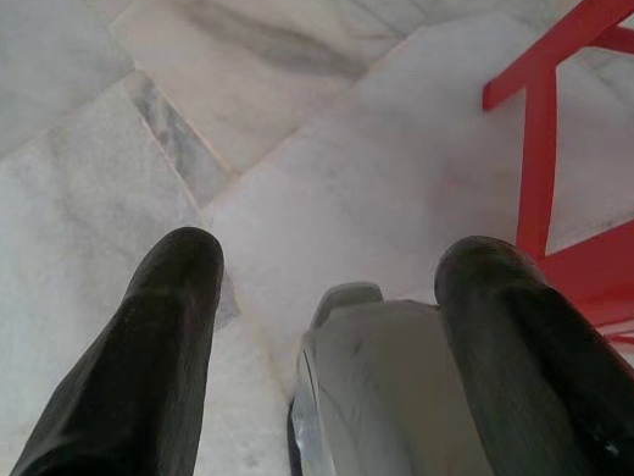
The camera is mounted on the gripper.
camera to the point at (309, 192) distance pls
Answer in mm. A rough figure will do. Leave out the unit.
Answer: 588
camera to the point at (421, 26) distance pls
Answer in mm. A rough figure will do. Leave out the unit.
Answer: 655
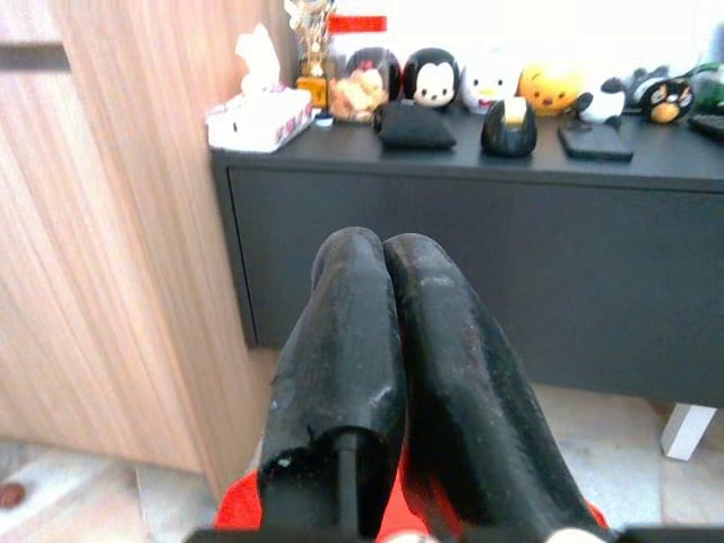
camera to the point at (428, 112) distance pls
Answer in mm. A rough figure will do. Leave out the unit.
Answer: 680
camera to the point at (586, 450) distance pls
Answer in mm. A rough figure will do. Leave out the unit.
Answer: 839
